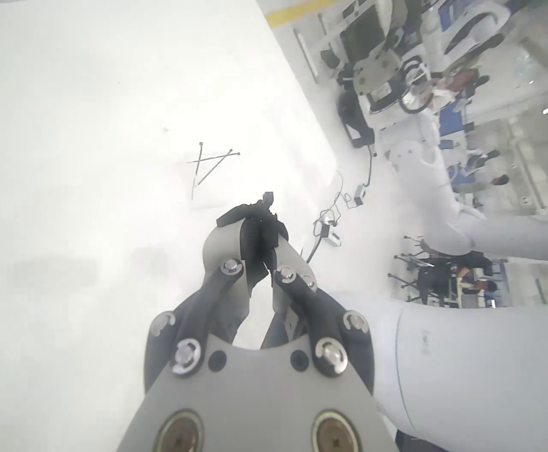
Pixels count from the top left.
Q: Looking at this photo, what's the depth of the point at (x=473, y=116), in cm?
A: ~371.7 cm
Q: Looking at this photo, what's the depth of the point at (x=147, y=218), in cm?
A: ~29.2 cm
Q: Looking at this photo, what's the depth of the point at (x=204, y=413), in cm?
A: ~4.9 cm
